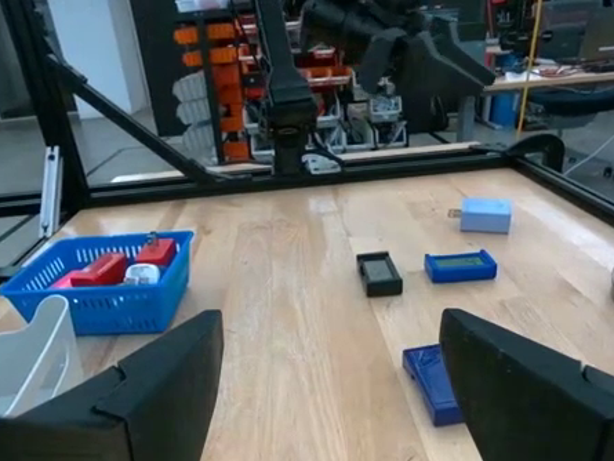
Query: how far do the fingers have to go forward to get to the blue block located at 421,359
Measure in inches.
Result: About 6.7 inches.
Query: Estimate the left/right move needed to align the gripper with the blue block located at 421,359. Measure in inches.
Result: For the blue block located at 421,359: 3.3 inches right.
Query: In the wrist cam, what up/down offset separates the end effector's pointing axis from the blue block located at 421,359, in inches?
Result: Moving 5.0 inches down aligns it.
